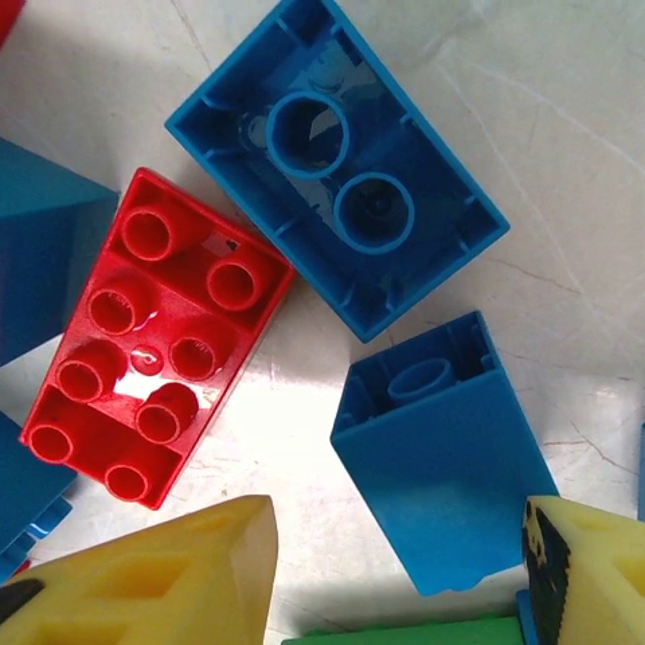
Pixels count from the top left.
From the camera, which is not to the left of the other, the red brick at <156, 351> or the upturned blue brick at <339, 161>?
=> the upturned blue brick
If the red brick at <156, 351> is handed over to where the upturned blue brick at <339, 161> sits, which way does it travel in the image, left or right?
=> right
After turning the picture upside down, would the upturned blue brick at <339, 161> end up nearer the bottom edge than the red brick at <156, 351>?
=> yes
